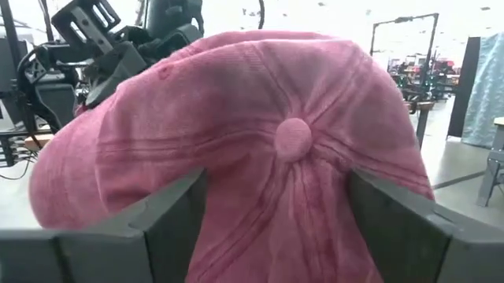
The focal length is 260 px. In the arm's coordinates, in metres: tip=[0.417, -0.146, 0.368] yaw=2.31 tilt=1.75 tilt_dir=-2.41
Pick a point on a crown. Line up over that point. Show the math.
Crown: at (291, 137)
Spot straight below the gripper: (275, 183)
Gap right in the picture: about 0.006 m
Gap up in the picture: about -0.003 m
Picture right, in the arm's axes = (cos(yaw), sin(yaw)) = (cos(2.31), sin(2.31)) = (-0.674, 0.739)
Picture up, in the arm's axes = (-sin(yaw), cos(yaw)) = (-0.739, -0.674)
Move = gap right * picture right + gap up * picture up = 0.006 * (-0.674, 0.739) + (-0.003) * (-0.739, -0.674) = (-0.002, 0.006) m
Target = tip + move = (0.417, -0.146) + (-0.002, 0.006) = (0.415, -0.140) m
Length of the move = sqrt((-0.002)^2 + 0.006^2) = 0.006 m
Lined up to begin with (within 0.02 m)? 0.006 < 0.02, so yes
